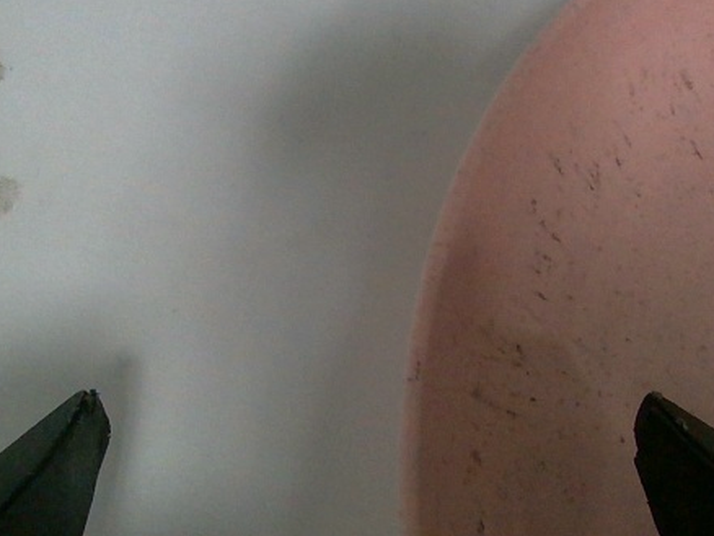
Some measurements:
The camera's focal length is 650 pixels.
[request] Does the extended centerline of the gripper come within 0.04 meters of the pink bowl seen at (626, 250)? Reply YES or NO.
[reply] NO
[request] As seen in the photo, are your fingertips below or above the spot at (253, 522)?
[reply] above
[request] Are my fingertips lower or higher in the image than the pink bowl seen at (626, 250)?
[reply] lower
